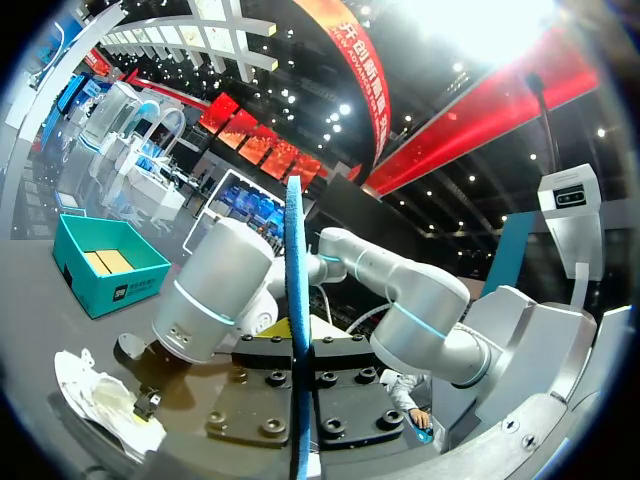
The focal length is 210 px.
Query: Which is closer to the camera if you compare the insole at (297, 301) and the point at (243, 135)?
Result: the insole at (297, 301)
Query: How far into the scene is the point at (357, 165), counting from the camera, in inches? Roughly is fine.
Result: 231 inches
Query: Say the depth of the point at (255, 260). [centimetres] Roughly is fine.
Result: 24 centimetres
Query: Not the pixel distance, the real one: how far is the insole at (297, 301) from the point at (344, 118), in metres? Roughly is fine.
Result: 5.50 metres
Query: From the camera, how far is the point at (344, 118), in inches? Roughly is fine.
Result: 181 inches
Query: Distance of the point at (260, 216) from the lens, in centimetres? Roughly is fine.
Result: 606 centimetres
